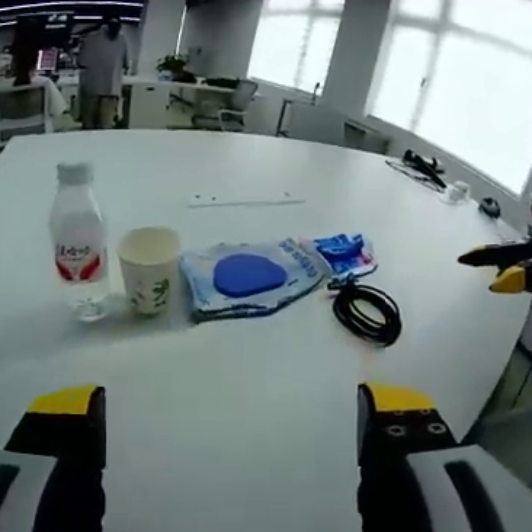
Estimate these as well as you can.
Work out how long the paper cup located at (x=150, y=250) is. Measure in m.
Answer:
~0.096m
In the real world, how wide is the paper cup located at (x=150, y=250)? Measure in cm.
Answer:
~5.6cm
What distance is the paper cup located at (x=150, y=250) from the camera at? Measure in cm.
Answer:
~31.0cm
